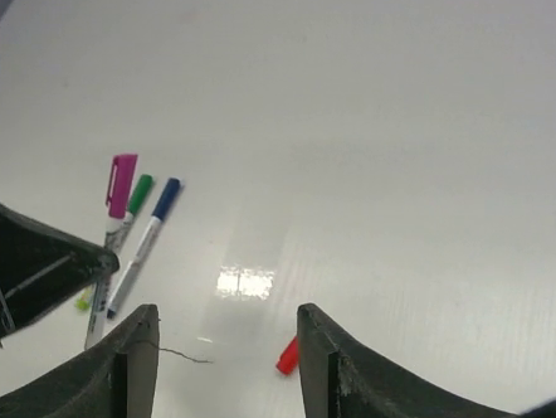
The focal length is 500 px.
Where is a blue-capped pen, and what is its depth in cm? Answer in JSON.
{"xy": [170, 192], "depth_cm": 45.8}
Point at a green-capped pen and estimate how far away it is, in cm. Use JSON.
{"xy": [145, 183], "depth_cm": 47.6}
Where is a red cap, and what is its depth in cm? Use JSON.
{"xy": [288, 361], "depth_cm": 34.2}
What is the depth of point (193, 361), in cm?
38.0
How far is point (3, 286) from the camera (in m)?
0.264
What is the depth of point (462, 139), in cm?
37.5
